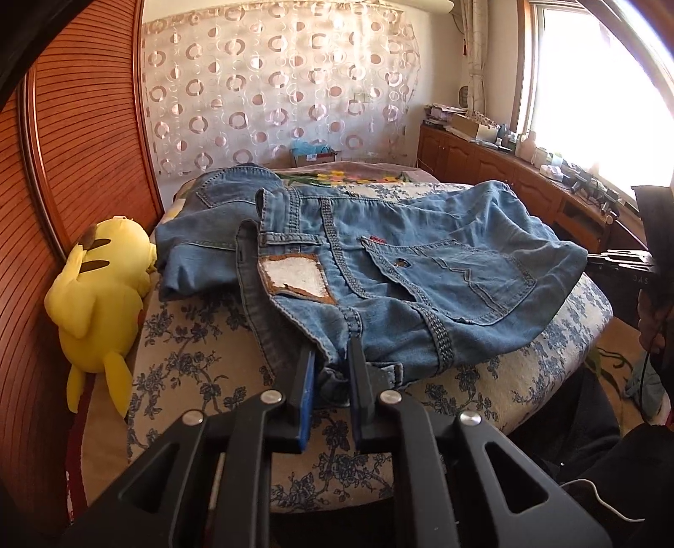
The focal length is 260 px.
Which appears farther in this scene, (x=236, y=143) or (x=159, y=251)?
(x=236, y=143)

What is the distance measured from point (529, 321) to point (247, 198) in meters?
0.334

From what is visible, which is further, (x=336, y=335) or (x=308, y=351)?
(x=336, y=335)

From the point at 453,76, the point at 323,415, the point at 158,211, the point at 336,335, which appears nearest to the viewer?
the point at 336,335

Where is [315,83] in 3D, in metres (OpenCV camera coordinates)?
(-0.151, -1.541, 1.603)

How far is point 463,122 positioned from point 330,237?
2.022 meters

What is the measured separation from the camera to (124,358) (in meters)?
0.393

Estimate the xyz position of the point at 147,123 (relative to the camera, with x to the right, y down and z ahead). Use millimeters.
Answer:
(-1484, -1245, 1363)

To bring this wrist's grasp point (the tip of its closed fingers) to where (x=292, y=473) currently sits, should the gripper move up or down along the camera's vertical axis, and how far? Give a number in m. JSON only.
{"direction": "down", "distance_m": 0.095}

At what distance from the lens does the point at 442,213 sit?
0.357 metres

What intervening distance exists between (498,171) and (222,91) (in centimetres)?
205.4

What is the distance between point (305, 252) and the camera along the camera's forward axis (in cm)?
23.3

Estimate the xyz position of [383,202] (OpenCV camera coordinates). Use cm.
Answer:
(6.1, -9.7, 31.3)

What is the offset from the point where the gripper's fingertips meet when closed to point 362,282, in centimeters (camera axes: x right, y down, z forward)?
(2.3, -3.3, 8.8)

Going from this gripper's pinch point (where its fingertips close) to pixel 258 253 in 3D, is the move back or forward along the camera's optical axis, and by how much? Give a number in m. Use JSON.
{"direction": "forward", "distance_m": 0.082}

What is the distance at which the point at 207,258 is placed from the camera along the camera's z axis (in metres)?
0.223

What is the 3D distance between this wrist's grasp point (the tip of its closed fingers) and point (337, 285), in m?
0.083

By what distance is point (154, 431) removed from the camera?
0.143 metres

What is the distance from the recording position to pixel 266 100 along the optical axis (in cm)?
159.4

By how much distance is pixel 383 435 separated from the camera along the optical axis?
0.064 meters

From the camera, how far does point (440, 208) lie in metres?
0.396

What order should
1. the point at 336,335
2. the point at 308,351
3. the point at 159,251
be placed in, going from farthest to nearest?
1. the point at 159,251
2. the point at 336,335
3. the point at 308,351

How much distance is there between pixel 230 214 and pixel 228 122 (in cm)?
190.0

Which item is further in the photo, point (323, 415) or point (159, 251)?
point (159, 251)

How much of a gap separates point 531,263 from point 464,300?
0.109 meters

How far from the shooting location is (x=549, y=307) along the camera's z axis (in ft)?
0.596

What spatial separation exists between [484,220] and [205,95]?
2.074 m
